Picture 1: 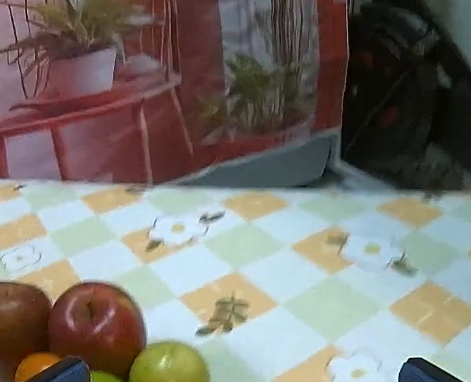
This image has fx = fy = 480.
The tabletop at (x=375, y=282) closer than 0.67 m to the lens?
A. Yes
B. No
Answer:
A
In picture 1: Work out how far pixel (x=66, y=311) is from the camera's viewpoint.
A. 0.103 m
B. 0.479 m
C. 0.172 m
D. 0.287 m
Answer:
D
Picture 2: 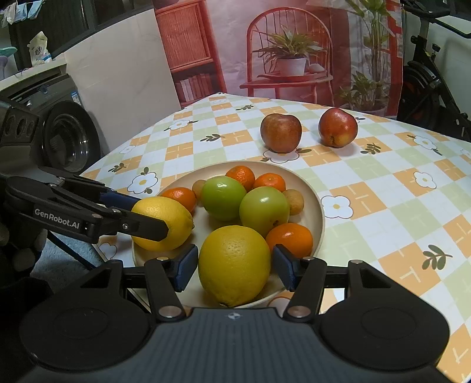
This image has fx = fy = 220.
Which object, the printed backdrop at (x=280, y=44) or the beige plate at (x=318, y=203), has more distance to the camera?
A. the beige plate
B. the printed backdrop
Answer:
B
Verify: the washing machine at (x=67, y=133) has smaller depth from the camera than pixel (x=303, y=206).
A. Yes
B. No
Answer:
B
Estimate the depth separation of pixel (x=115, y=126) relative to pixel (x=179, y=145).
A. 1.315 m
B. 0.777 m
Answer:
B
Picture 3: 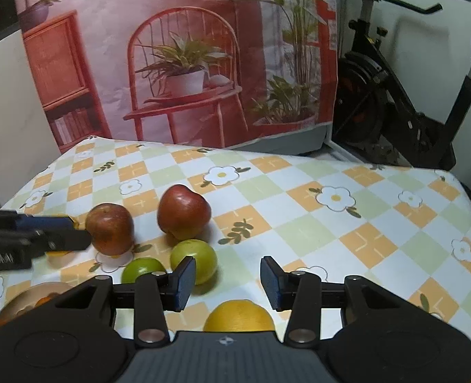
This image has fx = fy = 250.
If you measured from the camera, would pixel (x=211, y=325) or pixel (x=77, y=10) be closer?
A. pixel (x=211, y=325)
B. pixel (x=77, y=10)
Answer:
A
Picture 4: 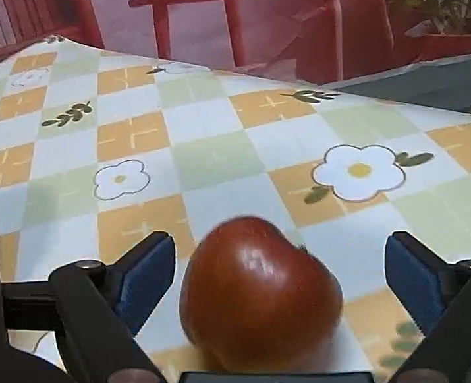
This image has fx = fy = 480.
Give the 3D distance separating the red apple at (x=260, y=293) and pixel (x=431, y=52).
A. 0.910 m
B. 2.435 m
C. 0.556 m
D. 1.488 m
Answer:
A
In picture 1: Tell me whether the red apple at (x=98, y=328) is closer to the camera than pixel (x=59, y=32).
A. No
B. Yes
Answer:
B
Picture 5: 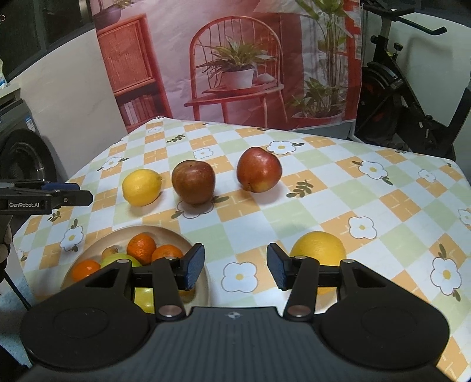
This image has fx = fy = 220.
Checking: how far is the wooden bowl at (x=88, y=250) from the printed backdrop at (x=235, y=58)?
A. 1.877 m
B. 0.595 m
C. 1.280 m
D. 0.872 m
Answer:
D
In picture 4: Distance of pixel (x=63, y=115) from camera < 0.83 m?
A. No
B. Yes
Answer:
B
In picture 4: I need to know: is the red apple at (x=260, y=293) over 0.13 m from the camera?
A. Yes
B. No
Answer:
A
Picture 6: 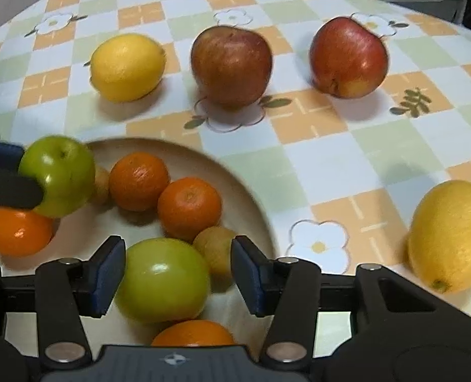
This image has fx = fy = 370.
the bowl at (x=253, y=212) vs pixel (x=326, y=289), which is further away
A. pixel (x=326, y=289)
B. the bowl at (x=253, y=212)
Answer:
B
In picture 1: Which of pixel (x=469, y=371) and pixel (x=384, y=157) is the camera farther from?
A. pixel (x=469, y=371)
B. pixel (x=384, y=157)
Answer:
B
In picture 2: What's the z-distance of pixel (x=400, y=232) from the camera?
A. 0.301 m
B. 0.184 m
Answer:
B
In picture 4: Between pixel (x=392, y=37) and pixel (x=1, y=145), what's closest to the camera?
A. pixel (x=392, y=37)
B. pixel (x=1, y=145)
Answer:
B
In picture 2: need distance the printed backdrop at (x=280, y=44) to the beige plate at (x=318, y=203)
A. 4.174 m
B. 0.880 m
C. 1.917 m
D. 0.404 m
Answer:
B
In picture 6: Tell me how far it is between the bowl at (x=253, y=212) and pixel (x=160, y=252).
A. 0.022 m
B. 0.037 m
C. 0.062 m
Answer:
C
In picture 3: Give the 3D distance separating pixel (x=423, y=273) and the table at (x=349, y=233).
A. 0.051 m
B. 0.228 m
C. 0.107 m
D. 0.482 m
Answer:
C
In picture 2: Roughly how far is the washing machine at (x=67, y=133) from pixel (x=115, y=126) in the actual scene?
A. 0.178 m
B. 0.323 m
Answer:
B
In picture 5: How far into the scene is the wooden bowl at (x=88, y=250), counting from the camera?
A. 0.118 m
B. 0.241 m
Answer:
B
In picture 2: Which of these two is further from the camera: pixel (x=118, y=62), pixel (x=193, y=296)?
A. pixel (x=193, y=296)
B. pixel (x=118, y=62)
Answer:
B
